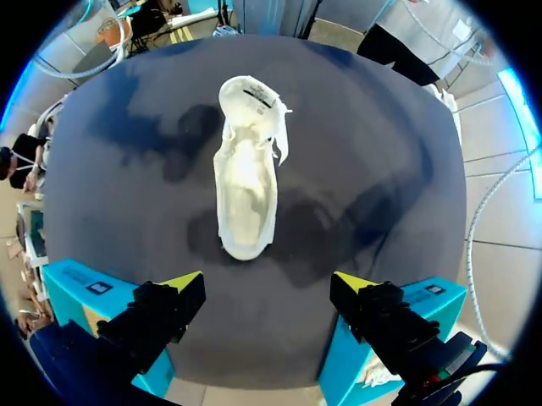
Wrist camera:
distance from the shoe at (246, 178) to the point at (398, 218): 0.343 m.
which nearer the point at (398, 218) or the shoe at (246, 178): The shoe at (246, 178).
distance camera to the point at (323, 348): 0.314 m.
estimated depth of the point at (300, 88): 0.313 m.
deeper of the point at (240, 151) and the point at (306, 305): The point at (306, 305).
